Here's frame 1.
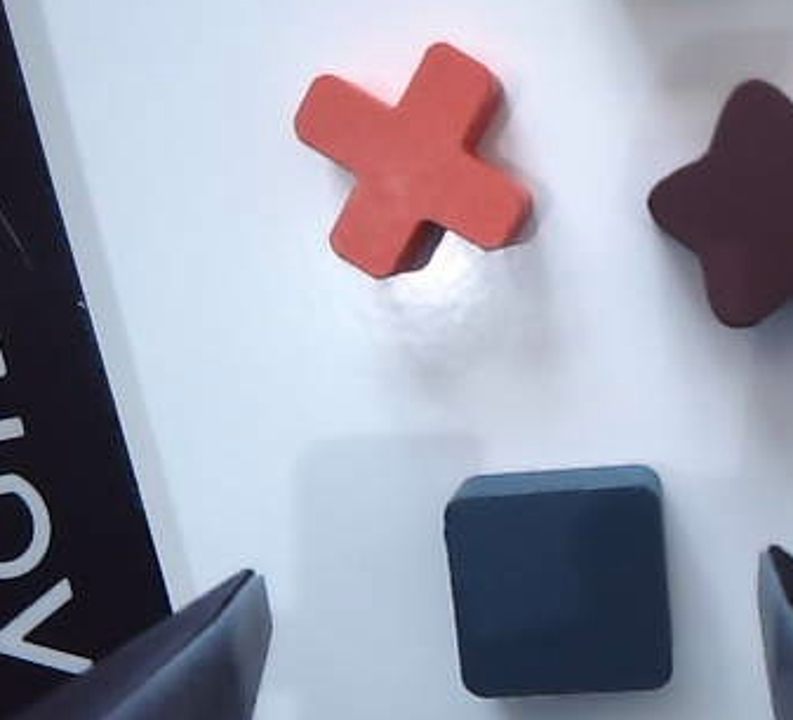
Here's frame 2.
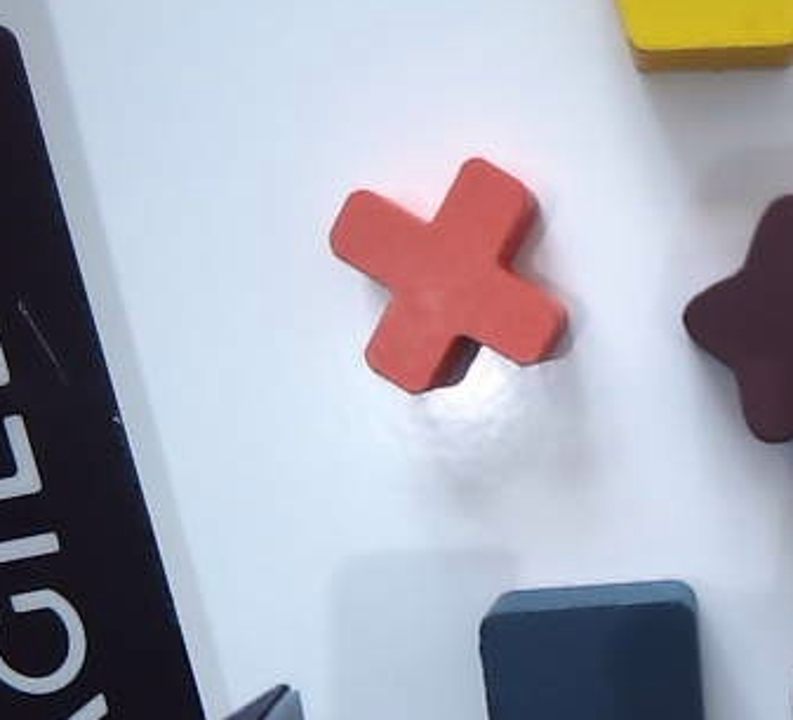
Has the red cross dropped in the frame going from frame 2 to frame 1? no
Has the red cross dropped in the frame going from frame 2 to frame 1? no
